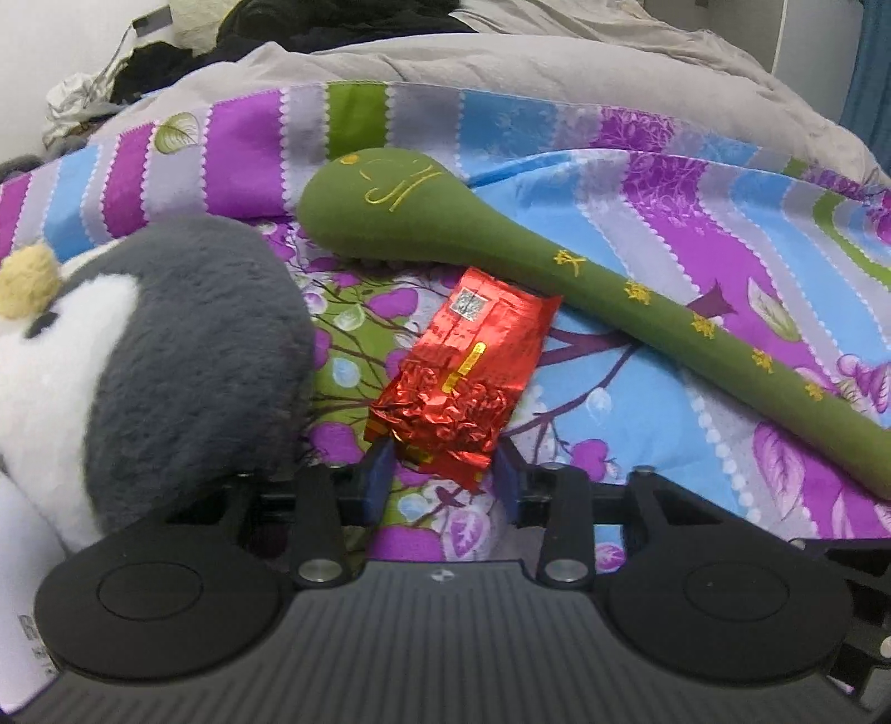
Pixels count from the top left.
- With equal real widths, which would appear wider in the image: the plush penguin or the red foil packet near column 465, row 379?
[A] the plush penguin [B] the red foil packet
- A
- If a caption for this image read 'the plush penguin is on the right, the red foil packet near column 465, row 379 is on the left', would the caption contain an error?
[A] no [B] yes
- B
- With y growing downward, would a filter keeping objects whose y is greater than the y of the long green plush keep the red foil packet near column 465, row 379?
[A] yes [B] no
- A
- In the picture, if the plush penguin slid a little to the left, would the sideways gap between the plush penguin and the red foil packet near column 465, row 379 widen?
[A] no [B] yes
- B
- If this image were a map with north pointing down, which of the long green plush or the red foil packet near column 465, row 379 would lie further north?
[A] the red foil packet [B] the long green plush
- A
